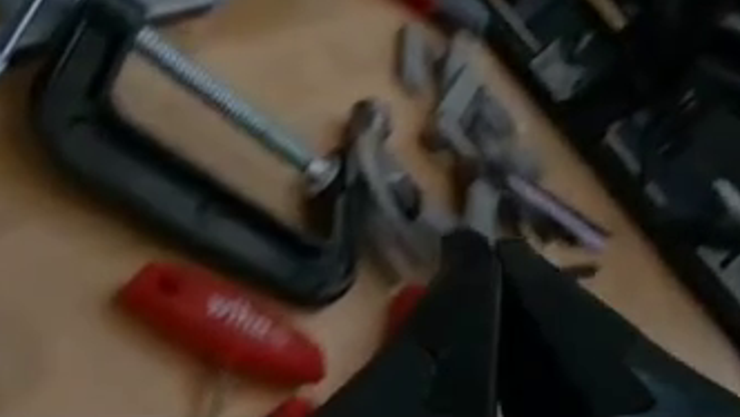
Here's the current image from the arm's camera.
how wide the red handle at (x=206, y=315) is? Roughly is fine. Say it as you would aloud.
twenty-five millimetres
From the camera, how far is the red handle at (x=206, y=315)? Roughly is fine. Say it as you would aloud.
two hundred thirty-seven millimetres
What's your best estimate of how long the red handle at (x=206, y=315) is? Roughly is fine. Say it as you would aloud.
seventy-five millimetres
